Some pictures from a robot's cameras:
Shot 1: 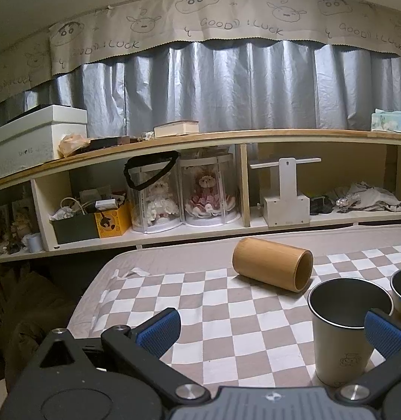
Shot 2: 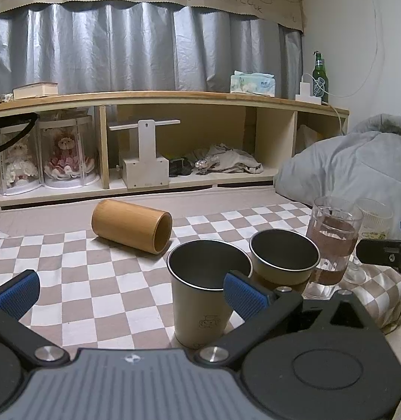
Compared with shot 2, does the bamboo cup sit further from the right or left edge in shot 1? left
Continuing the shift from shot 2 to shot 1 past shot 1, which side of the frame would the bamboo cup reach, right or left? right
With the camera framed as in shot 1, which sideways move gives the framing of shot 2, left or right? right
